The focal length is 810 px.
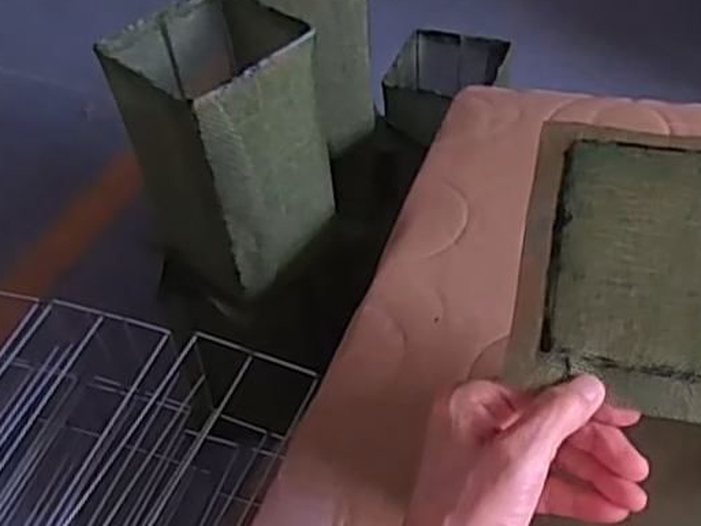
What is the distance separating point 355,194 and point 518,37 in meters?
0.801

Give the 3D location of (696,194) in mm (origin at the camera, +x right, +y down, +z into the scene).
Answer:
(167, -33, 398)

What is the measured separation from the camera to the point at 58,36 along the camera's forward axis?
67.18 inches

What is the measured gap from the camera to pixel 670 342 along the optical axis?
340mm

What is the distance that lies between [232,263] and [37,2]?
117.0cm

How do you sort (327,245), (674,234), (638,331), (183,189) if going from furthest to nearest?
(327,245)
(183,189)
(674,234)
(638,331)

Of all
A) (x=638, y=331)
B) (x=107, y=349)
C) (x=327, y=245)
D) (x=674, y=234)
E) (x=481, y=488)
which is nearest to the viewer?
(x=481, y=488)

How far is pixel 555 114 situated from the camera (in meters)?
0.835

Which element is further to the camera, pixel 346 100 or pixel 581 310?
pixel 346 100

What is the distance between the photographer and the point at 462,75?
3.737 feet

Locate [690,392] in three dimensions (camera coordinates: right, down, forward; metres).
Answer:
(0.139, 0.053, 0.333)

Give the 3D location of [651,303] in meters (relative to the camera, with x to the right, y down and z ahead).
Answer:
(0.130, 0.018, 0.354)

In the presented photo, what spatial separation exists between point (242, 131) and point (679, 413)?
462 mm

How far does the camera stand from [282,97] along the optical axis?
0.711 m

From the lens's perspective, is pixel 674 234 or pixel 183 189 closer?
pixel 674 234

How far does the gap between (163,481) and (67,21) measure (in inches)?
48.82

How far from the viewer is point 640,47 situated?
5.392 ft

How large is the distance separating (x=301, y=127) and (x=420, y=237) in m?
0.147

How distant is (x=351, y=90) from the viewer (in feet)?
2.958

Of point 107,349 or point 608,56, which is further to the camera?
point 608,56

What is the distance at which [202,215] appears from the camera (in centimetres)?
75.3

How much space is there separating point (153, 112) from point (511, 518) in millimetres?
491

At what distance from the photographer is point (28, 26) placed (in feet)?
5.443
